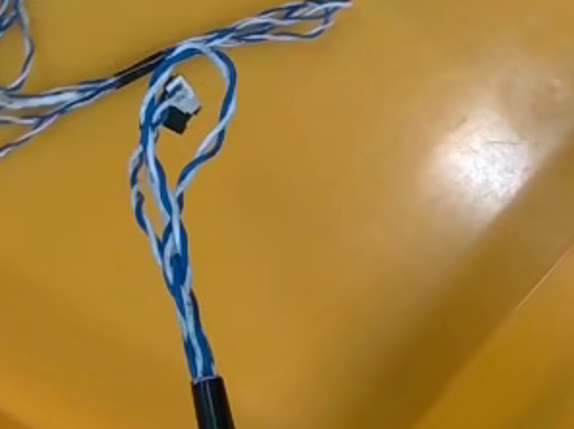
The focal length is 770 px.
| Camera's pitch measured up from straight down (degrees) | 18 deg |
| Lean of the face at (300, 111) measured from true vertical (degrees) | 89 deg |
